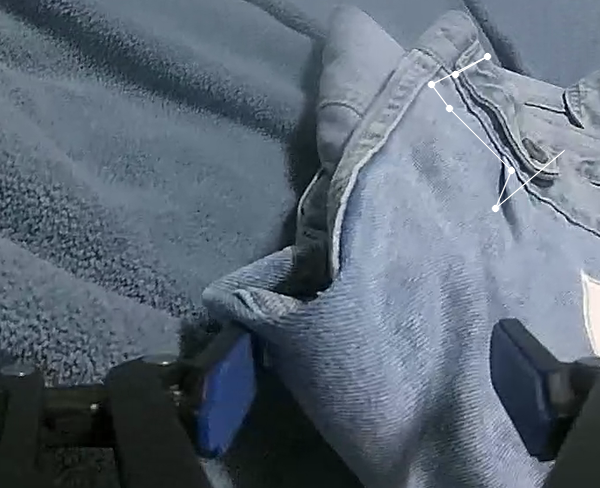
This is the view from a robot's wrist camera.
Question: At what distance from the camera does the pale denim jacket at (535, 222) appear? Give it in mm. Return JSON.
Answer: {"estimate_mm": 302}

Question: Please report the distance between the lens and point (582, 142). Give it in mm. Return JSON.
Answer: {"estimate_mm": 373}

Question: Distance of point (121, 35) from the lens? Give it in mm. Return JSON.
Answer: {"estimate_mm": 280}

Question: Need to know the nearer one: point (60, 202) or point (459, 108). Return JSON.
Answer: {"estimate": "point (60, 202)"}

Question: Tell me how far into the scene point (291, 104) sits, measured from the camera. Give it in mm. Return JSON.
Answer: {"estimate_mm": 316}

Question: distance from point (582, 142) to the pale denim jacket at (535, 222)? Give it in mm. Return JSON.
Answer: {"estimate_mm": 106}

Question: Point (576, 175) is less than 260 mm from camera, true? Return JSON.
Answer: {"estimate": false}

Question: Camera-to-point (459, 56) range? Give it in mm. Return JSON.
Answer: {"estimate_mm": 317}

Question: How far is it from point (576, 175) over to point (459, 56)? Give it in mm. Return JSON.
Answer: {"estimate_mm": 103}

